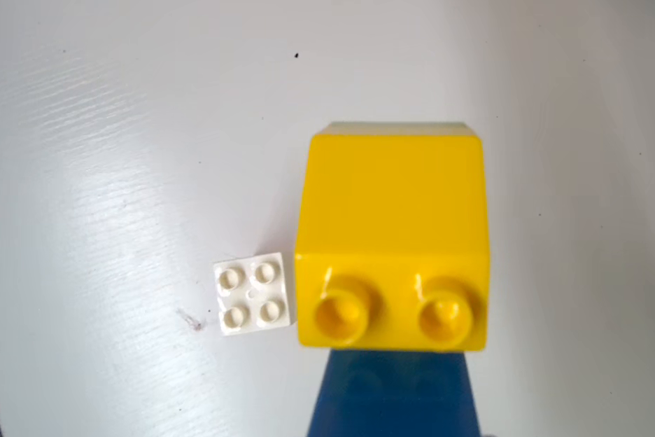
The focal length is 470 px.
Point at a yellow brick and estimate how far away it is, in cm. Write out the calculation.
Pixel: (392, 225)
Opposite edges: (297, 236), (489, 237)
Size in the image = sqrt((489 - 297)**2 + (237 - 236)**2) = 192 px
True size ~ 3.4 cm
Depth = focal length * true size / size in the image = 470 * 3.4 / 192 = 8.3 cm
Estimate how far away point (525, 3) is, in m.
0.313
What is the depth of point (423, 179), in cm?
9.2
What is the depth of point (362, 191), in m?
0.091
